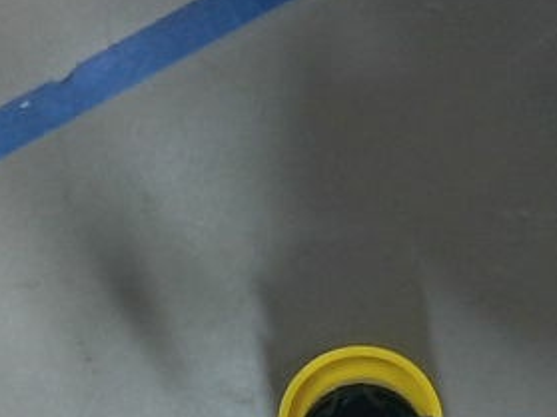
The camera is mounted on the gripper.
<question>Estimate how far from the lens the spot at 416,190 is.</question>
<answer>21.4 centimetres.</answer>
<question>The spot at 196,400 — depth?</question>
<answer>22.3 centimetres.</answer>
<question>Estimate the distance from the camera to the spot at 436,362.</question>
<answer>21.9 centimetres.</answer>
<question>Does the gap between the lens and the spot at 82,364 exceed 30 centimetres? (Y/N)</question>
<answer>N.</answer>
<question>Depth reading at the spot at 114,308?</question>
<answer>22.1 centimetres.</answer>
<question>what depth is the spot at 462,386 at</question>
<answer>21.9 centimetres.</answer>
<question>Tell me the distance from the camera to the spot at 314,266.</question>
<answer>21.8 centimetres.</answer>
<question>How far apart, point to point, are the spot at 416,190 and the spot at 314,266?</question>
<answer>3.0 centimetres.</answer>
